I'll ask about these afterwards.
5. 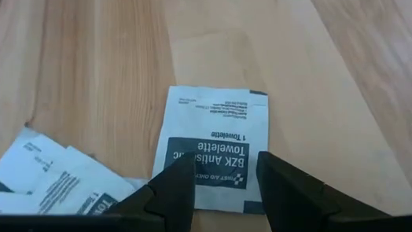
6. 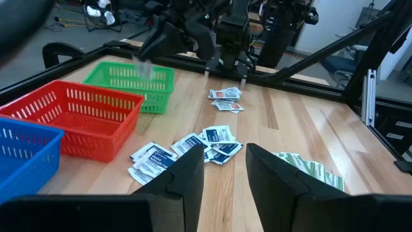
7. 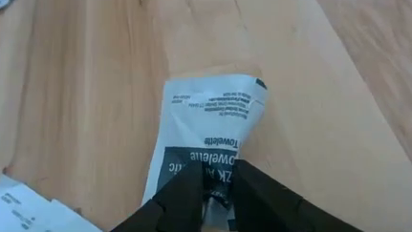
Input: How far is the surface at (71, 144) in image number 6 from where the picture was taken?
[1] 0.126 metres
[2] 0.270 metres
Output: 2
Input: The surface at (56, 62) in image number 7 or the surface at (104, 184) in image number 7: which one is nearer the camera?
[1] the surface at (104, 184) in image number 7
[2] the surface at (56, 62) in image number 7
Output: 1
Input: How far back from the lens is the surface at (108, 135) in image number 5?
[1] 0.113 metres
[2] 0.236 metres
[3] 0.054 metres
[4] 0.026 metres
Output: 1
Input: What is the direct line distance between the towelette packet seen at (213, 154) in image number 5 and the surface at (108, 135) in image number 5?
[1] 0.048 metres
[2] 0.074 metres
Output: 1
